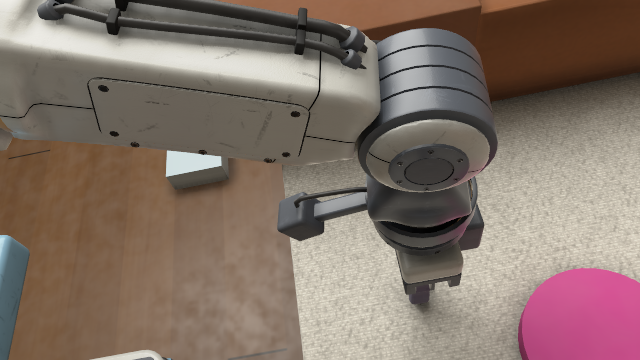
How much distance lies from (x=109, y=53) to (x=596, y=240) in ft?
1.470

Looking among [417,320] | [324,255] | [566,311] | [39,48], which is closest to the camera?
[39,48]

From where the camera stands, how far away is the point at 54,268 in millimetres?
1402

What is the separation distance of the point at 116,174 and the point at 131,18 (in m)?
1.441

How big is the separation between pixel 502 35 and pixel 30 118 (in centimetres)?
42.7

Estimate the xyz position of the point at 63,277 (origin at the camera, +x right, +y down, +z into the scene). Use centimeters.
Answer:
(-68.7, 26.1, 138.2)

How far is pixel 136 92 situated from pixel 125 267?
1.263m

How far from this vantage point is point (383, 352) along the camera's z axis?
1.482 feet

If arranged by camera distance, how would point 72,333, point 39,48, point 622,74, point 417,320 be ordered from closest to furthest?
point 39,48
point 417,320
point 622,74
point 72,333

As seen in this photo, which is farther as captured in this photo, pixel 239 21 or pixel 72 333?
pixel 72 333

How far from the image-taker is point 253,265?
1.318m

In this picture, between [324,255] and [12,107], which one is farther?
[324,255]

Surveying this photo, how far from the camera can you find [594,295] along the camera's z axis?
1.418 ft

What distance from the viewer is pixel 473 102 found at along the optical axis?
9.03 inches

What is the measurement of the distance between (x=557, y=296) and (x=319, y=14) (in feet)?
1.090

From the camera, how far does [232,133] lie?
24.1 cm

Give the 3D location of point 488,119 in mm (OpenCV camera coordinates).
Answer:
(76, -27, 232)

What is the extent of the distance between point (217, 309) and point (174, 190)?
0.398 meters

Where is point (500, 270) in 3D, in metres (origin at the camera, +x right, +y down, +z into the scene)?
(0.167, 0.084, 0.476)

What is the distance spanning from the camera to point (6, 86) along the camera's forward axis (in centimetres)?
20.8

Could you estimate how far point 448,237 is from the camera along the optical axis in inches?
12.20

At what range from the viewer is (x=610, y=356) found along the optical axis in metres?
0.405

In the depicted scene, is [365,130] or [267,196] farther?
[267,196]
